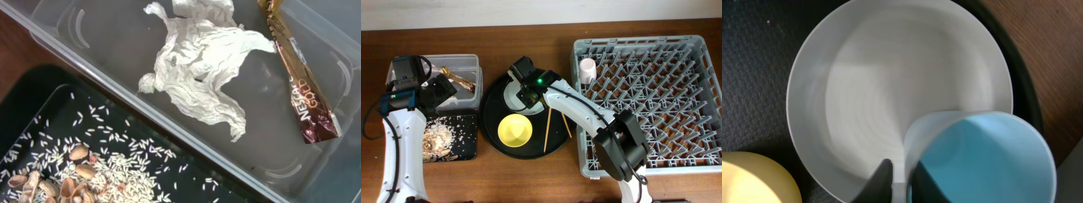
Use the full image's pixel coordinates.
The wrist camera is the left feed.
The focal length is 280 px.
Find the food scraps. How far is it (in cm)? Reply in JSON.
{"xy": [101, 194], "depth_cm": 26.6}
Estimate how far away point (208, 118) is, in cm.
26.8
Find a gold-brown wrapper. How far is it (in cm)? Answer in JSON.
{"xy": [297, 76], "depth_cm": 26.9}
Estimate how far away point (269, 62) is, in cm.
29.4
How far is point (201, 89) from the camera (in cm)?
25.6
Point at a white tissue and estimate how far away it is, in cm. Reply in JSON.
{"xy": [199, 63], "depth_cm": 24.8}
